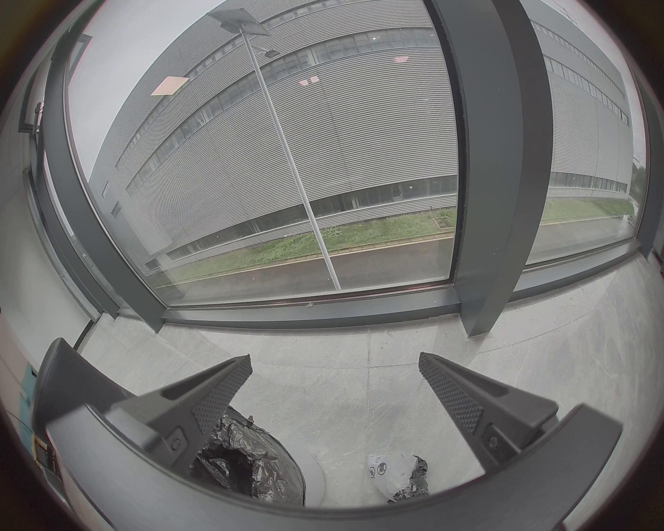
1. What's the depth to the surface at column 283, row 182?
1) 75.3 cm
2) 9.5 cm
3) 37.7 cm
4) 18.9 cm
3)
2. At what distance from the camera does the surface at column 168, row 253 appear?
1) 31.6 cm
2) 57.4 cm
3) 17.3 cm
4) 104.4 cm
2)
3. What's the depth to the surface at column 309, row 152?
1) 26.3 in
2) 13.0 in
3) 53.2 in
2)
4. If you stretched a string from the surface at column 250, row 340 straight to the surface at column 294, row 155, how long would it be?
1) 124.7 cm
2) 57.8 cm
2)
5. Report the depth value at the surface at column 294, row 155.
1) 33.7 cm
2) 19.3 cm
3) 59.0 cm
1)
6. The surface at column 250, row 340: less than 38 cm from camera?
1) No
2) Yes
1)
